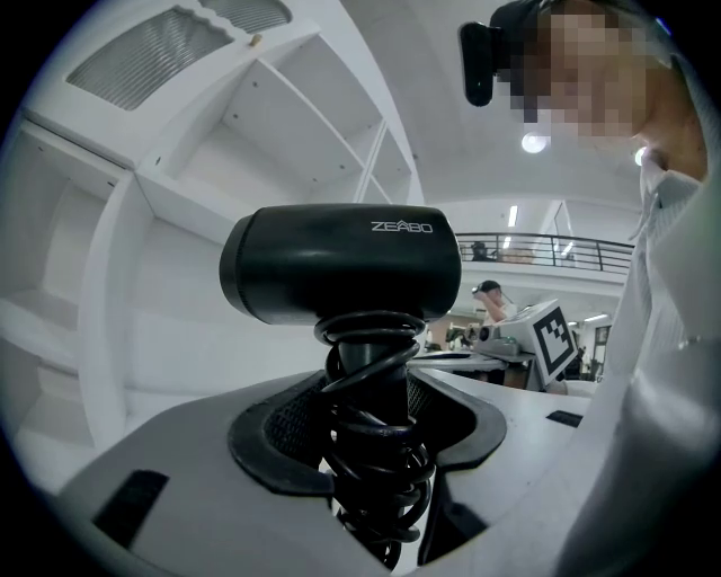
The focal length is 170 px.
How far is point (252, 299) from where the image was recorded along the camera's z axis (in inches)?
3.70

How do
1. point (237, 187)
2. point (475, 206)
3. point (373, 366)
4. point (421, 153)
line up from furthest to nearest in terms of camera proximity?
point (475, 206) > point (421, 153) > point (237, 187) > point (373, 366)

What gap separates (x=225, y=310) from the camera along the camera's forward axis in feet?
1.30

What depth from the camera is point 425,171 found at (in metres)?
3.48

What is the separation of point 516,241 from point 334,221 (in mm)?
4629

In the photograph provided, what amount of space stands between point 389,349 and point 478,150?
14.766 feet

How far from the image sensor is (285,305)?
3.79 inches

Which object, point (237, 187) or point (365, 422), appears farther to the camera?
point (237, 187)

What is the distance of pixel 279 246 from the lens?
86 millimetres

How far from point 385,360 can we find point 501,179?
4875 millimetres

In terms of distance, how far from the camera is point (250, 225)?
9.0 centimetres

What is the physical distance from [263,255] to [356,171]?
490 millimetres

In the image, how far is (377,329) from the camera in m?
0.10

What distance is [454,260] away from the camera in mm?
90

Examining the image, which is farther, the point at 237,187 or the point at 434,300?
the point at 237,187

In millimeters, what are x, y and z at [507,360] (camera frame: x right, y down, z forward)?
(139, 70, 128)

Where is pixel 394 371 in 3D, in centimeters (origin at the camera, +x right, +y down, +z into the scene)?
(1.9, 5.1, 9.7)
